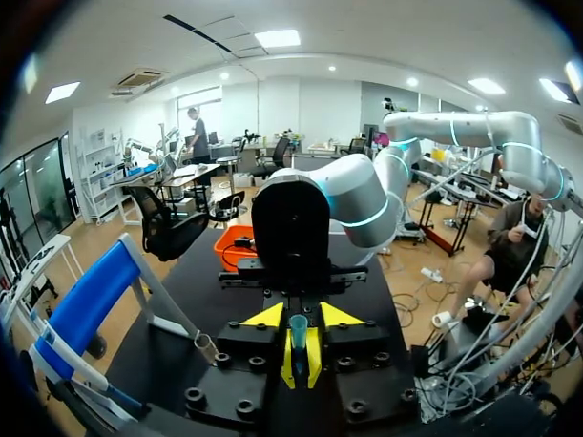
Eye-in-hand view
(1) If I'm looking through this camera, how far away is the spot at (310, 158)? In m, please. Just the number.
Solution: 2.416
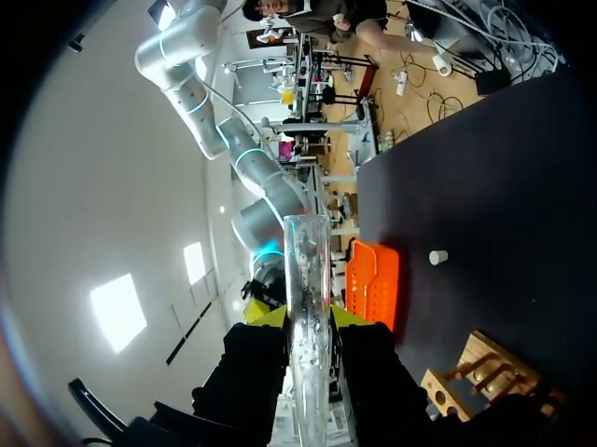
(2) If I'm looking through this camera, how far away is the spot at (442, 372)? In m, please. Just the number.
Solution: 0.222
